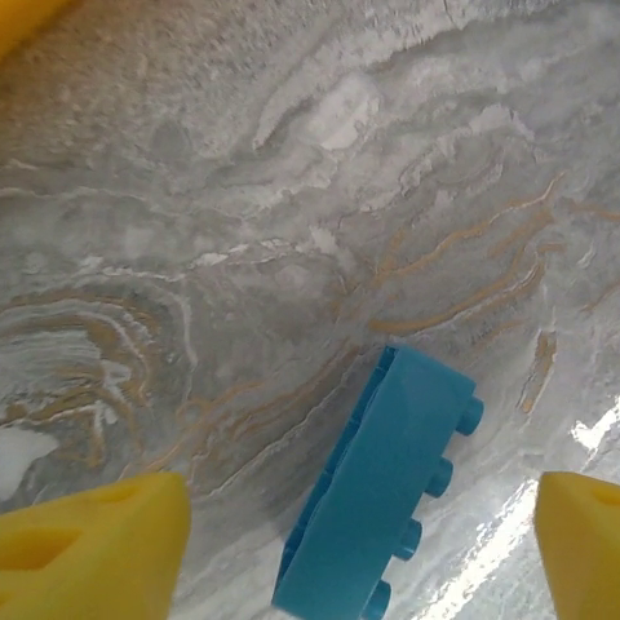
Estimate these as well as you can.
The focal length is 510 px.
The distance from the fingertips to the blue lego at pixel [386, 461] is 2 cm.
